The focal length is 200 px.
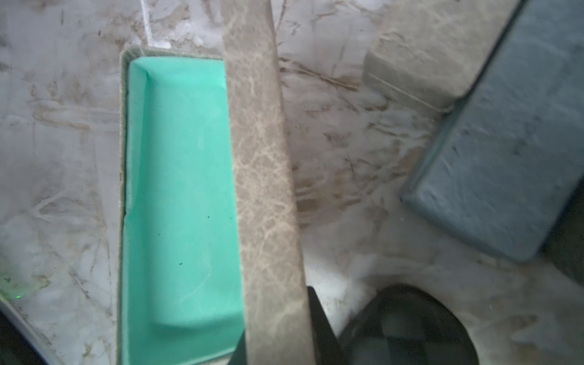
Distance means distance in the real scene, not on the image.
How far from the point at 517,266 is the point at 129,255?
0.235 metres

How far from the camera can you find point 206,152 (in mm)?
116

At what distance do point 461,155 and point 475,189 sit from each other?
0.062ft

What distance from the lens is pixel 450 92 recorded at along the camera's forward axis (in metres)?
0.124

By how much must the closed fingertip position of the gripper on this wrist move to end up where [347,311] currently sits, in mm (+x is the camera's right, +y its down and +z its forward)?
(43, 39, 56)

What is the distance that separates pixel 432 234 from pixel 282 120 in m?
0.145

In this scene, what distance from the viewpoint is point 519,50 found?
11.8 centimetres

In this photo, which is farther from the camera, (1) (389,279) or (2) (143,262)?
(1) (389,279)

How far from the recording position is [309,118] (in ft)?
0.552

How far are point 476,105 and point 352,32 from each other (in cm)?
10.5

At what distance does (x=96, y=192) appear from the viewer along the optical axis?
19.5 centimetres

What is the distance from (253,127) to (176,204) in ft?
0.243

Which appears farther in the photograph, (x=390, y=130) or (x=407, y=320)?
(x=390, y=130)

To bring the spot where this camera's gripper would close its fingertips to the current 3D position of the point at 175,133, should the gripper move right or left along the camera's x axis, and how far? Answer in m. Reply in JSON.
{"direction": "left", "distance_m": 0.063}

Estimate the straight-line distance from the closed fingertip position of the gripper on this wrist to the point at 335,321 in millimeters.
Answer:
81

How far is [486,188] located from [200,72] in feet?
0.568

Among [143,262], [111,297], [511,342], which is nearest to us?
[143,262]

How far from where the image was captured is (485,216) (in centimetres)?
11.3

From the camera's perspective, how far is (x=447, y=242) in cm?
14.5

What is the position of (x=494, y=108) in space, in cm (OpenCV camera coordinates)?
(11.8, -3.9, 11.7)

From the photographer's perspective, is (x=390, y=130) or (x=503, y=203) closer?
(x=503, y=203)

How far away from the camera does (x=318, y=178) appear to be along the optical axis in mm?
163

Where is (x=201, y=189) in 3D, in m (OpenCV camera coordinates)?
(-0.048, 0.004, 0.114)

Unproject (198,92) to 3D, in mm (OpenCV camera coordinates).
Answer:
(-52, -49, 120)

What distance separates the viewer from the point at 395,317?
0.120 m

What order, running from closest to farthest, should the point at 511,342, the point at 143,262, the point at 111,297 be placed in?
the point at 143,262 → the point at 511,342 → the point at 111,297

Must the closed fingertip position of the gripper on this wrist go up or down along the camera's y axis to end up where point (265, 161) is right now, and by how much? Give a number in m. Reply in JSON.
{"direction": "up", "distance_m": 0.056}
